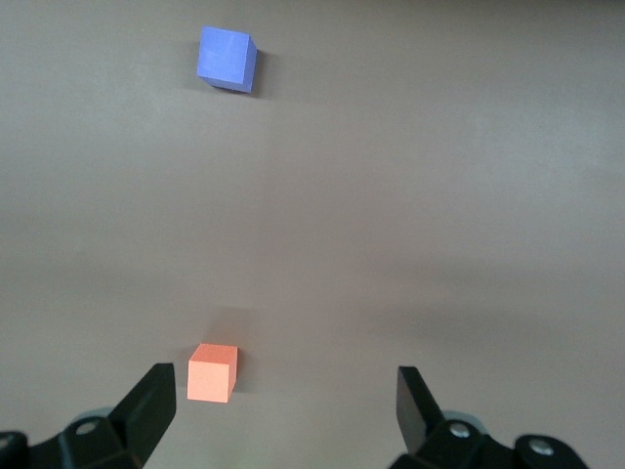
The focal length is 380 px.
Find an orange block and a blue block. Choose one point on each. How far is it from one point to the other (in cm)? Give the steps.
Orange block: at (213, 362), depth ≈ 55.8 cm
Blue block: at (227, 63), depth ≈ 47.3 cm
Gap across the image ≈ 40.6 cm
Depth gap = 55.8 - 47.3 = 8.5 cm
Distance = √(gap across the image² + depth gap²) = √(40.6² + 8.5²) = 41.5 cm
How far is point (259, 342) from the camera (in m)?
0.606
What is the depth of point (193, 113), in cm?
54.1
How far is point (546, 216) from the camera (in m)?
0.566
